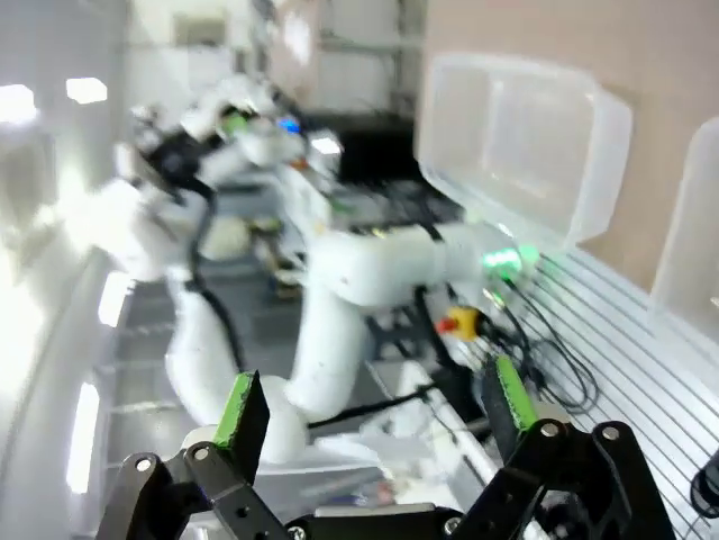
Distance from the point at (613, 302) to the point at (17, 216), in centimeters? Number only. 272.0
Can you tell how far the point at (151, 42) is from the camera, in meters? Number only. 3.546
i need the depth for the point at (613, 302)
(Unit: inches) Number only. 22.5
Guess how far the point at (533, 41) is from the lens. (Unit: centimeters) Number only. 48.1
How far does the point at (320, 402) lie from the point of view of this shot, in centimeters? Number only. 71.1
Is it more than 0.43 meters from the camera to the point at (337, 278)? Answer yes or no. Yes
